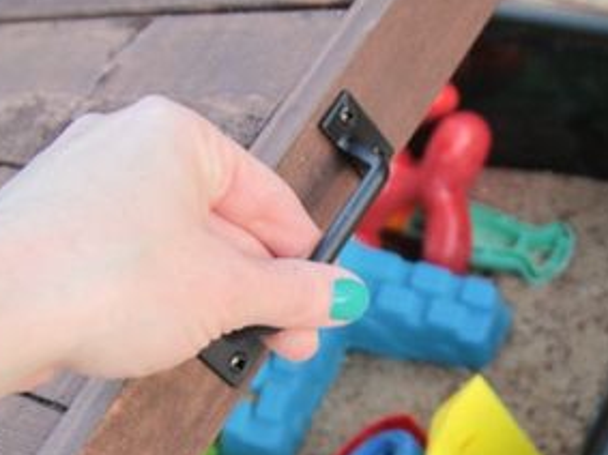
Operator: What's the range from the camera to the red plastic toy? Report lengths in metres. Tell me briefly.
Robot: Estimated at 1.34 m.
Operator: Is the surface at (349,131) farther from the camera than the surface at (392,385)?
Robot: No
Operator: Depth estimate for the surface at (340,398), please. Report lengths in metres. Answer in a sentence.
Robot: That's 1.38 m.
Operator: From this vantage point, how far off is the surface at (551,183)? Report lengths in metres. Tell me briefly.
Robot: 1.41 m or so.
Operator: What is the direct line distance between the surface at (340,398) and the red plastic toy near (437,183)? Report lengths in metres. Tell me briefly.
Robot: Straight line: 0.17 m.
